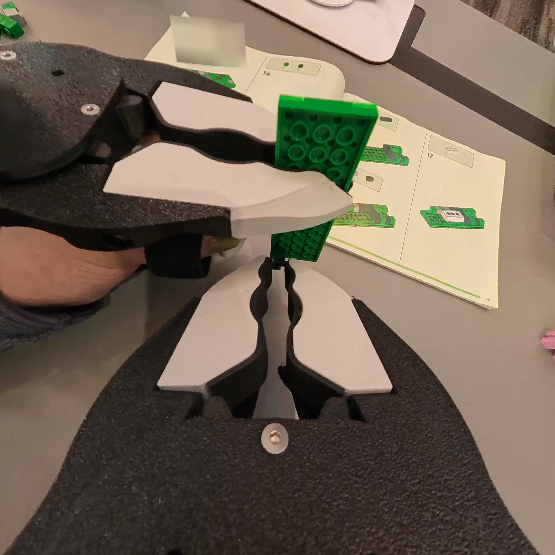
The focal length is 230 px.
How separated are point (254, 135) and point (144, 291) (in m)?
0.139

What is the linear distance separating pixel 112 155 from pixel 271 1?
0.334 meters

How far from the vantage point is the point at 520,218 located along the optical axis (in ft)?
0.821

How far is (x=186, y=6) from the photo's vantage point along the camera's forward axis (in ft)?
0.823

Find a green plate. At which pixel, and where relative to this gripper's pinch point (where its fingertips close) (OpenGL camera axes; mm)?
[325,144], offset (17, 39, 59)

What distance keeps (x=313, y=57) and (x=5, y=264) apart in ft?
1.089

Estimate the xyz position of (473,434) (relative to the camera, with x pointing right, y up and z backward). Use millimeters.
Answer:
(156, -125, -186)

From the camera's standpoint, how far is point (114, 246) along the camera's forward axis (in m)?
0.078

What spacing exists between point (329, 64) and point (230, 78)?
10.0 centimetres

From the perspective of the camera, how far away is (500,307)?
21.9 cm

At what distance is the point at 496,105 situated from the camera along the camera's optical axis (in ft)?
0.953

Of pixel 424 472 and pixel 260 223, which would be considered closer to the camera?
pixel 424 472

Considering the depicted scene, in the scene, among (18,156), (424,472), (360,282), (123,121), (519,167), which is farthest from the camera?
(519,167)

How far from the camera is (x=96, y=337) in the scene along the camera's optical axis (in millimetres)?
162

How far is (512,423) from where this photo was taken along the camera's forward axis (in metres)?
0.193

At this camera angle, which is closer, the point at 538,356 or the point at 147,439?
the point at 147,439

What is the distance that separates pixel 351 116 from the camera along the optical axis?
7.4 cm

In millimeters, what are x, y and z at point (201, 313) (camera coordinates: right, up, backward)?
(-29, -14, -87)
